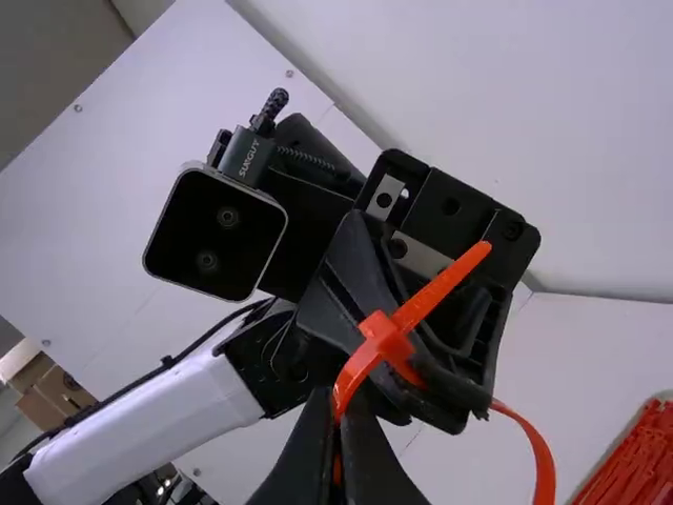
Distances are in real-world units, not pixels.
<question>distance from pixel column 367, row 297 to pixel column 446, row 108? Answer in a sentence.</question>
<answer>The segment joining pixel column 367, row 297 and pixel column 446, row 108 has a length of 621 millimeters.</answer>
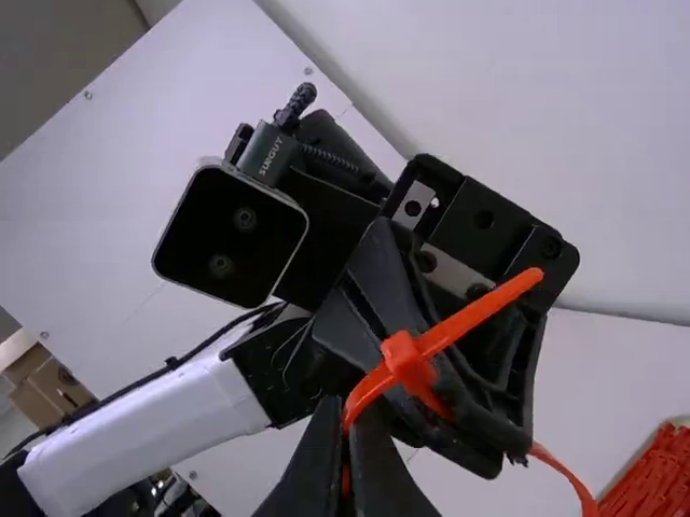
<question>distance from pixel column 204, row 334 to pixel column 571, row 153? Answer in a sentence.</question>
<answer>The segment joining pixel column 204, row 334 and pixel column 571, row 153 has a length of 699 millimeters.</answer>
